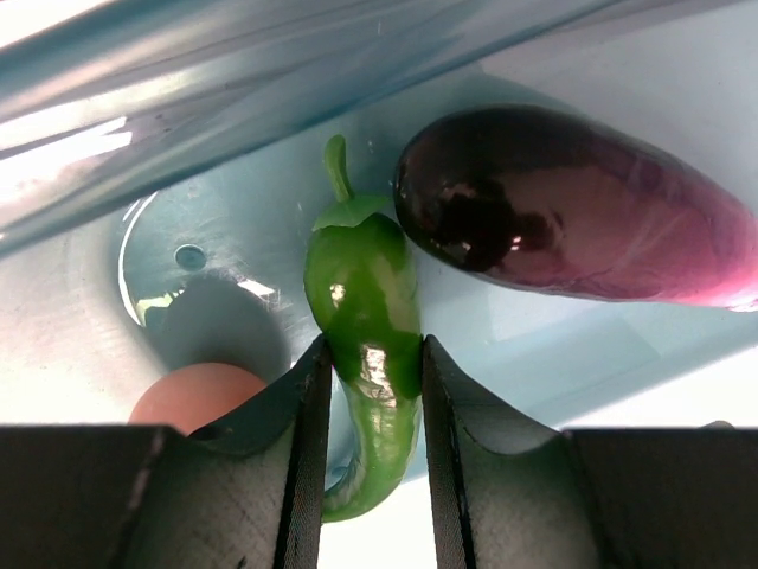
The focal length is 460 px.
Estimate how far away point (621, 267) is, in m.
0.116
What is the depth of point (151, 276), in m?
0.143
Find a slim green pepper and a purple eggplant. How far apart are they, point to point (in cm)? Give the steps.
Slim green pepper: at (361, 285), depth ≈ 12.3 cm
Purple eggplant: at (569, 208), depth ≈ 10.3 cm
Offset across the image ≈ 5.0 cm
Depth offset = 12.3 − 10.3 = 2.0 cm
Distance = √(offset across the image² + depth offset²) = √(5.0² + 2.0²) = 5.4 cm
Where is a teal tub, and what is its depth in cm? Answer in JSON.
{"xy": [237, 71], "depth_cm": 11.6}
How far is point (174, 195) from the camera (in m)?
0.131
